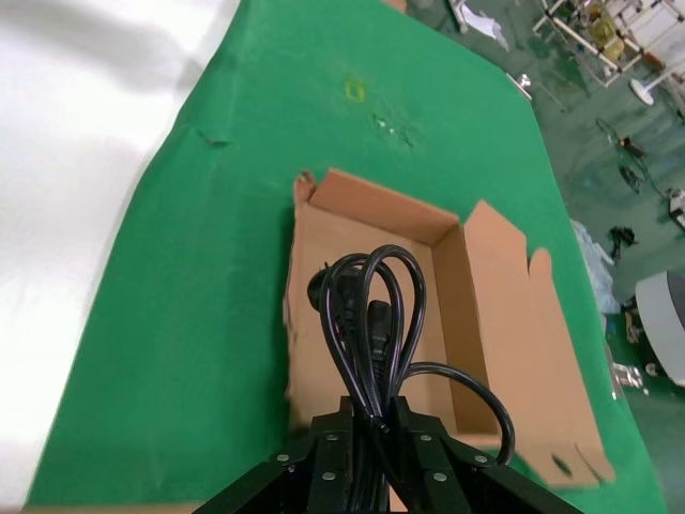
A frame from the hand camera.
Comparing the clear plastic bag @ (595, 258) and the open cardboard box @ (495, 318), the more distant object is the clear plastic bag.
